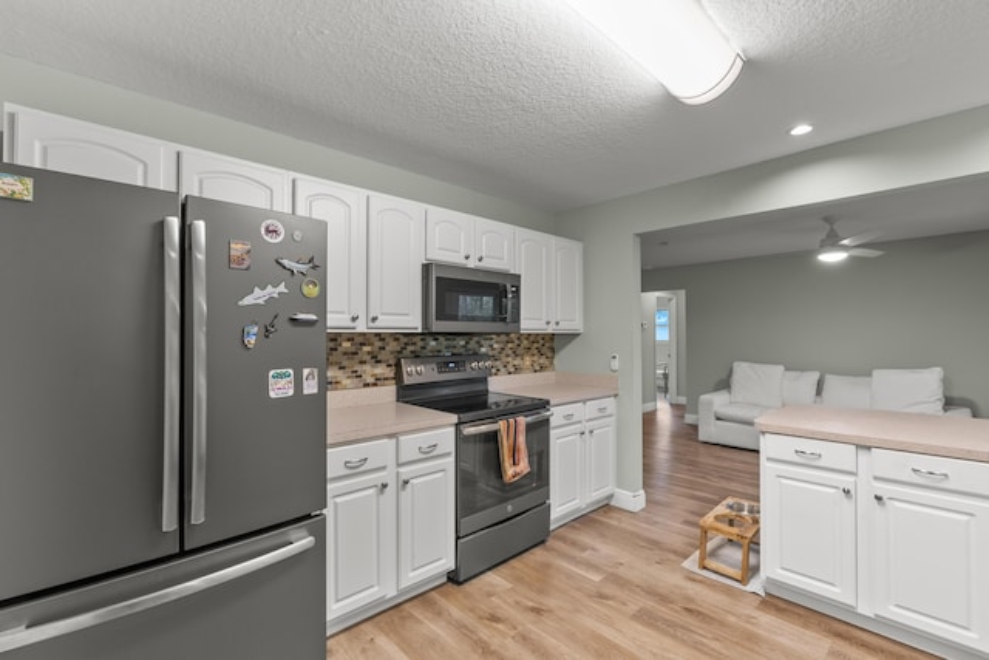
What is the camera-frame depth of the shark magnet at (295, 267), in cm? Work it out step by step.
Opposite edges: (280, 267), (319, 265)
Real size parallel to the image plane ≈ 14.2 cm
Apparent size = √((319 − 280)² + (267 − 265)²) = 39 px
Focal length ≈ 450 px
Distance from the camera = focal length × real size ÷ apparent size = 450 × 14.2 ÷ 39 = 163.8 cm
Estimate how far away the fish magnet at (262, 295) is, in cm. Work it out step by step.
Opposite edges: (237, 301), (288, 291)
Real size parallel to the image plane ≈ 17.3 cm
Apparent size = √((288 − 237)² + (301 − 291)²) = 52 px
Distance from the camera = focal length × real size ÷ apparent size = 450 × 17.3 ÷ 52 = 149.7 cm
